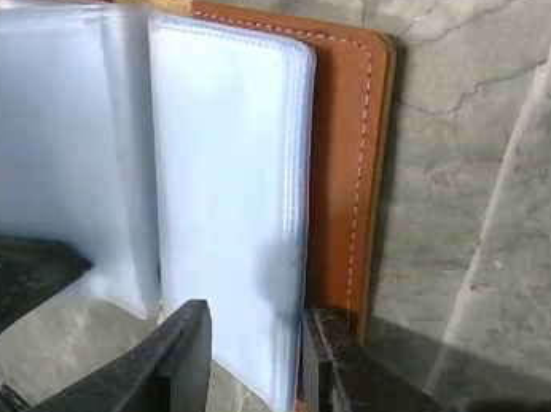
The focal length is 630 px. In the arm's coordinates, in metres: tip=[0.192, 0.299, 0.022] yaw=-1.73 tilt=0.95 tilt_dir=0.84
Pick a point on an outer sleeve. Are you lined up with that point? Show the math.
Outer sleeve: at (231, 182)
Going straight down, the gripper lands at: (278, 306)
Error right in the picture ≈ -0.017 m
Error up in the picture ≈ 0.027 m
Picture right, in the arm's axes = (cos(yaw), sin(yaw)) = (cos(-1.73), sin(-1.73)) = (-0.159, -0.987)
Picture up, in the arm's axes = (-sin(yaw), cos(yaw)) = (0.987, -0.159)
Move = error right * picture right + error up * picture up = -0.017 * (-0.159, -0.987) + 0.027 * (0.987, -0.159) = (0.029, 0.012) m
Goal = tip + move = (0.192, 0.299) + (0.029, 0.012) = (0.221, 0.311) m
Length of the move = sqrt(0.029^2 + 0.012^2) = 0.031 m
Lined up (within 0.02 m)? 0.031 >= 0.02, so no
